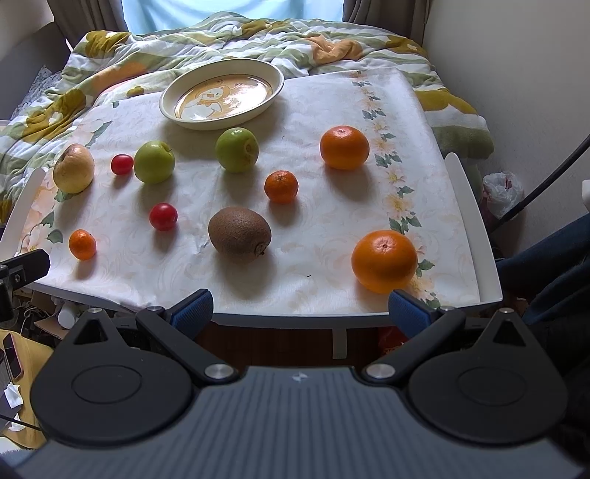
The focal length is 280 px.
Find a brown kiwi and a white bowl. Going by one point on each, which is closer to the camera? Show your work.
Brown kiwi: at (238, 231), depth ≈ 23.7 cm
White bowl: at (246, 67), depth ≈ 42.3 cm
Depths: 23.7 < 42.3
Closer: brown kiwi
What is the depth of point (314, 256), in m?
0.265
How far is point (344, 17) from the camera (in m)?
1.183
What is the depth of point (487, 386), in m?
0.042
